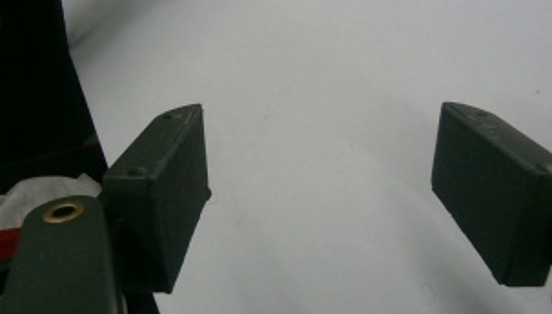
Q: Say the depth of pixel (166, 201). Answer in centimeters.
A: 7.9 centimetres
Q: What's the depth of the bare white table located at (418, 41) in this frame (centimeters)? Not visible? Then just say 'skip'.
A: 19.2 centimetres
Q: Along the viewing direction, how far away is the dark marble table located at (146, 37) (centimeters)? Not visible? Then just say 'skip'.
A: skip
